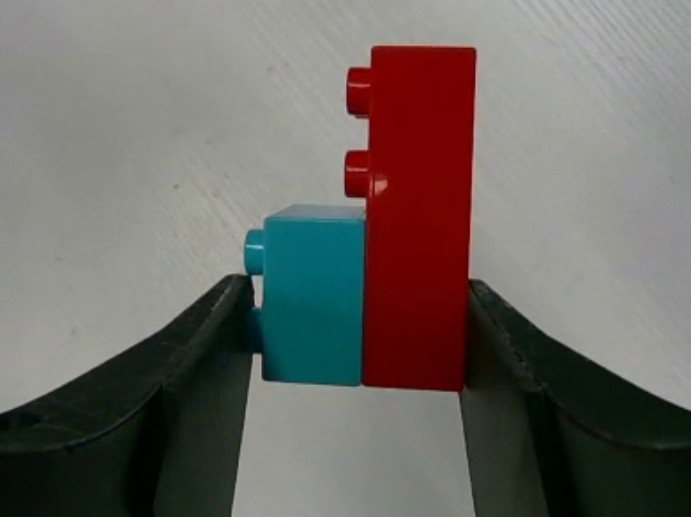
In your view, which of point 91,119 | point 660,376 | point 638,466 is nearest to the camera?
point 638,466

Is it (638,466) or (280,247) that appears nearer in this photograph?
(638,466)

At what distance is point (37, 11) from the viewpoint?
33.2cm

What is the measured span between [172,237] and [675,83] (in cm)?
21.8

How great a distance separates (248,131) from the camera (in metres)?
0.302

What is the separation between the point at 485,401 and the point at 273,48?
0.730 feet

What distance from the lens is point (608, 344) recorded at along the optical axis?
263 millimetres

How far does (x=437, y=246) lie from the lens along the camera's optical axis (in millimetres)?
128

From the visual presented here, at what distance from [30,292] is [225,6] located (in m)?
0.168

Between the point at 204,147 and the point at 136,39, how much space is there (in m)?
0.062

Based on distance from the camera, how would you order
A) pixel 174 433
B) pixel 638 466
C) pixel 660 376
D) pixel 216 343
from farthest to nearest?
pixel 660 376 > pixel 216 343 > pixel 174 433 > pixel 638 466

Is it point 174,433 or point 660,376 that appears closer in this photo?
point 174,433

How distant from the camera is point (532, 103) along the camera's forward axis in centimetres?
26.4

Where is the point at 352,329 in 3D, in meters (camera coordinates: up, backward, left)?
(-0.013, -0.132, -0.001)

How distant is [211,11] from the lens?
303mm

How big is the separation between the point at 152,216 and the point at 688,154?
0.738 feet

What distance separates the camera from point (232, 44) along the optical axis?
301mm

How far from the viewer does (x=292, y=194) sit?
0.297m

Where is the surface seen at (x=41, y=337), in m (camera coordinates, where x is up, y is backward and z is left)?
(-0.038, -0.342, 0.147)

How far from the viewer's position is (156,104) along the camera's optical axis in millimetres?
315

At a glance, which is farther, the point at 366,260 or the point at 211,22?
the point at 211,22

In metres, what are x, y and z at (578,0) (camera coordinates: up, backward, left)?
(0.098, -0.256, -0.089)
